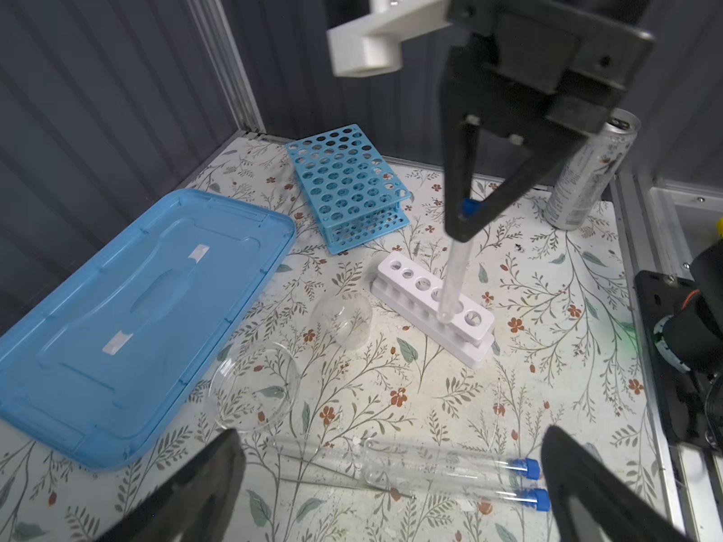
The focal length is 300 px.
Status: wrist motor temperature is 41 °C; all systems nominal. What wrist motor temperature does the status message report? It reports 41 °C.
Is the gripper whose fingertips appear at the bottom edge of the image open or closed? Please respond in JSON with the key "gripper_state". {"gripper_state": "open"}
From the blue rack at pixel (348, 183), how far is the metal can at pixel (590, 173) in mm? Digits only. 320
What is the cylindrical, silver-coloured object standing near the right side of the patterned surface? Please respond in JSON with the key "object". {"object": "metal can"}
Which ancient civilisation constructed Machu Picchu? Machu Picchu was constructed by the Inca civilisation.
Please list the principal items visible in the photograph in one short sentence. The photograph shows a large blue plastic lid or tray, two racks, clear tubes with blue caps, clear round containers, a metal can and robotic grippers on a floral surface.
